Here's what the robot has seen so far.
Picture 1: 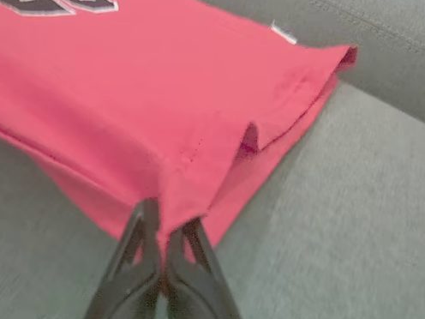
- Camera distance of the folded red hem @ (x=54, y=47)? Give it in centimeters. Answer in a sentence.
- The folded red hem @ (x=54, y=47) appears at a camera distance of 20.6cm.
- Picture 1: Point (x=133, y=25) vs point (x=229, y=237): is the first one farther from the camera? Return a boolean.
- true
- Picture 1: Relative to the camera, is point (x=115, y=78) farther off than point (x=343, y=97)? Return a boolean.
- false
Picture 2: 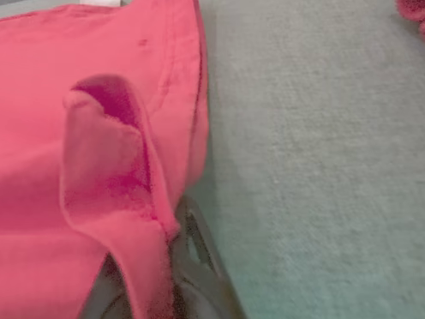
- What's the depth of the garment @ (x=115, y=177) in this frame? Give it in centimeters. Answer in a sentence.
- In this image, the depth of the garment @ (x=115, y=177) is roughly 11.2cm.
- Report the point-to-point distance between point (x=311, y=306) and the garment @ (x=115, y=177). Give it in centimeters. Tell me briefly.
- From point (x=311, y=306) to the garment @ (x=115, y=177) it is 7.3cm.
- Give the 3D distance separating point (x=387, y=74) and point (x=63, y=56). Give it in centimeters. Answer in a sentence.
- In the real scene, point (x=387, y=74) and point (x=63, y=56) are separated by 16.3cm, point to point.
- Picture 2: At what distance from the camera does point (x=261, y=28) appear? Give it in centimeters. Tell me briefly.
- Looking through the camera, point (x=261, y=28) is about 23.3cm away.
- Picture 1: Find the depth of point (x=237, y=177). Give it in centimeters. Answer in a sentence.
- The distance between the camera and point (x=237, y=177) comes out to 20.0cm.
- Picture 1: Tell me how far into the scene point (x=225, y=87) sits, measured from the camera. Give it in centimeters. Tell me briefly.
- Point (x=225, y=87) sits 24.1cm from the camera.
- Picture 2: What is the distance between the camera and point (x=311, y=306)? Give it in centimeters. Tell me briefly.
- The range from the camera to point (x=311, y=306) is 13.3cm.
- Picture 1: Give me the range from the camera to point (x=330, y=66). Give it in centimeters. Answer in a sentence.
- The distance between the camera and point (x=330, y=66) comes out to 29.0cm.
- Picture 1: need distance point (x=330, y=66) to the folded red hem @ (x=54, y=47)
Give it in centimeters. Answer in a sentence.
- The estimated distance from the folded red hem @ (x=54, y=47) to point (x=330, y=66) is 17.7cm.
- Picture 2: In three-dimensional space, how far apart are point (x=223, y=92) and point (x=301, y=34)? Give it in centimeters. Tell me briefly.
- Going straight from point (x=223, y=92) to point (x=301, y=34) covers 5.9cm.
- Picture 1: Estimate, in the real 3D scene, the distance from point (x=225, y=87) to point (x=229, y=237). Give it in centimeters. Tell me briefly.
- As the crow flies, point (x=225, y=87) to point (x=229, y=237) is 9.0cm.
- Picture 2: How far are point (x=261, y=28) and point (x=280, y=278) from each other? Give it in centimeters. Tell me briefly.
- Measured point to point, point (x=261, y=28) and point (x=280, y=278) are 14.3cm apart.
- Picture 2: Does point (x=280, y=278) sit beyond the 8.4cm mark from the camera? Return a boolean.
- true
